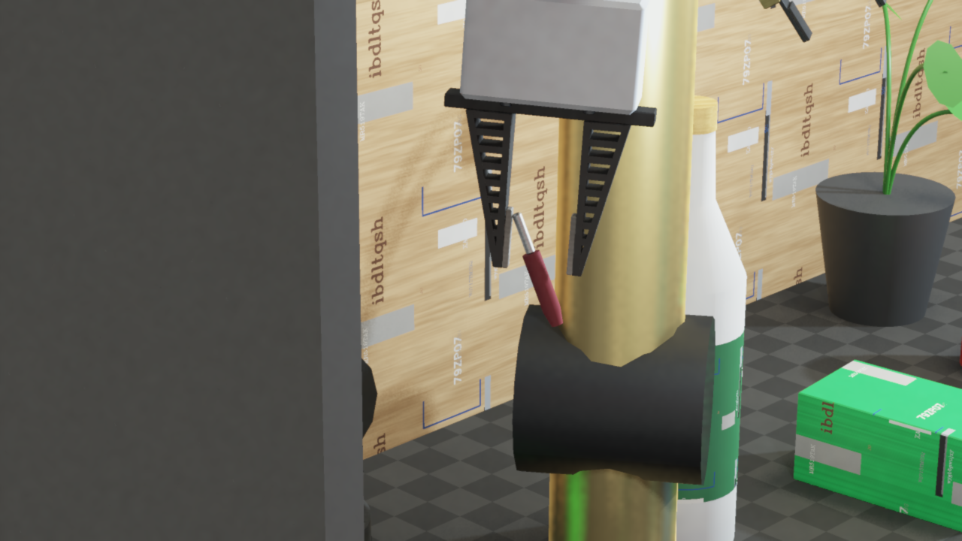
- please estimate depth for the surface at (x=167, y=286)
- approximately 3.0 ft
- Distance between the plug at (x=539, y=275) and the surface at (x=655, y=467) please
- approximately 1.2 ft
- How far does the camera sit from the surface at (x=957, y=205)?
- approximately 9.0 ft
